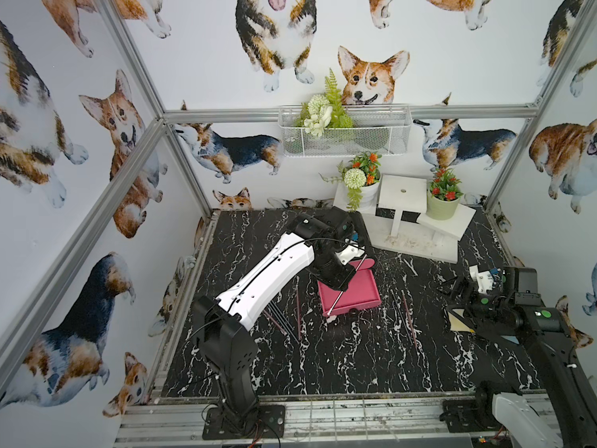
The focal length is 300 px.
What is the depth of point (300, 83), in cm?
89.2
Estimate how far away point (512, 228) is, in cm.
115.1
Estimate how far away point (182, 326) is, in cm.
92.6
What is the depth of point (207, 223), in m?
1.243
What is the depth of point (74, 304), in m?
0.619
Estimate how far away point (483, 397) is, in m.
0.679
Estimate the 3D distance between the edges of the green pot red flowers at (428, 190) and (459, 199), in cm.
9.6
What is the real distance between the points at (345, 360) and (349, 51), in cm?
87.6
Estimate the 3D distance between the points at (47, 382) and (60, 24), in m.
0.711
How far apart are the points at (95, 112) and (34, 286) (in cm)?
40.8
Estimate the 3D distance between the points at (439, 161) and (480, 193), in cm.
27.2
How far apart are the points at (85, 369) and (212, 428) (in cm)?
31.9
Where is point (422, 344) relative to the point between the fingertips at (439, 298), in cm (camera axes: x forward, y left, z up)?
10.8, 1.1, -16.2
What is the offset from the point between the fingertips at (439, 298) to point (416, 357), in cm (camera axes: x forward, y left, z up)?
8.8, 3.4, -19.0
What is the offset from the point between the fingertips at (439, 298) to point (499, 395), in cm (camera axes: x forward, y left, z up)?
-12.9, -8.7, -18.4
